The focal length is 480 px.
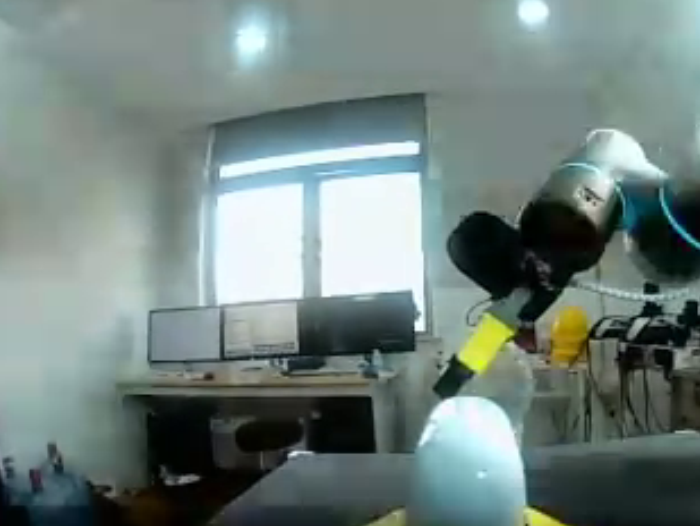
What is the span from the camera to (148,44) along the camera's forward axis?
2.452m

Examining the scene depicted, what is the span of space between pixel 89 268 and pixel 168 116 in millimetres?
1253

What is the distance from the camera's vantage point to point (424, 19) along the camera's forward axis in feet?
7.788

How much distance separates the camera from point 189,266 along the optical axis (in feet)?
10.509

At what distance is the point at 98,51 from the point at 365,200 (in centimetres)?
203.9

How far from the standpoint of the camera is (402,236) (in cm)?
302.1

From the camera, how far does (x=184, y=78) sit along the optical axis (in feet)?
9.188

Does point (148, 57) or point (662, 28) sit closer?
point (662, 28)

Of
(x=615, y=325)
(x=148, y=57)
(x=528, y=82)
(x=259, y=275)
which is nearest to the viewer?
(x=615, y=325)

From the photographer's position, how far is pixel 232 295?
3224mm

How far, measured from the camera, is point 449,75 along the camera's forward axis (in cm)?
283.4

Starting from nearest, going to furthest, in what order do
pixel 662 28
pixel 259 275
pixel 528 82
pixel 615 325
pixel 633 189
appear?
pixel 633 189 < pixel 615 325 < pixel 662 28 < pixel 528 82 < pixel 259 275

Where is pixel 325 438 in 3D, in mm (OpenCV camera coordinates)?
(-145, 847, 2231)

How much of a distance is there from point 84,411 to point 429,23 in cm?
283.8

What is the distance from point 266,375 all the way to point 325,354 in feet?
1.187

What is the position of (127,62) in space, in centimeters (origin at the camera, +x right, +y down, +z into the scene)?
(-143.7, -126.4, 256.8)

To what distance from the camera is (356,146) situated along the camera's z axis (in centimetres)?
311.8

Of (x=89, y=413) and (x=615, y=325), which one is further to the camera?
(x=89, y=413)

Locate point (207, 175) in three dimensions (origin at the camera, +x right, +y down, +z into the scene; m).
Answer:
(-1.055, -0.646, 3.347)

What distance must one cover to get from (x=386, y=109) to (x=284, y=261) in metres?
1.207

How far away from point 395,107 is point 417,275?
1.142m

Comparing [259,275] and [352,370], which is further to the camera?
[259,275]

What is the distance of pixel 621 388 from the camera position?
2.069 m
